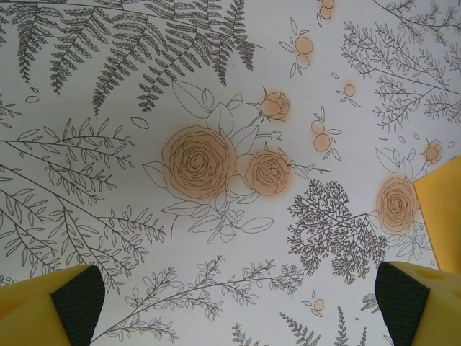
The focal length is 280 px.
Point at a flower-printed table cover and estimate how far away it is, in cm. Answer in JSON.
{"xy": [223, 153], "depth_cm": 15.5}
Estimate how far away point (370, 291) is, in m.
0.19
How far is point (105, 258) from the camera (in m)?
0.13
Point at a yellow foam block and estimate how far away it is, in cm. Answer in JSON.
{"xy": [439, 189], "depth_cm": 21.7}
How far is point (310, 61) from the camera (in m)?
0.18
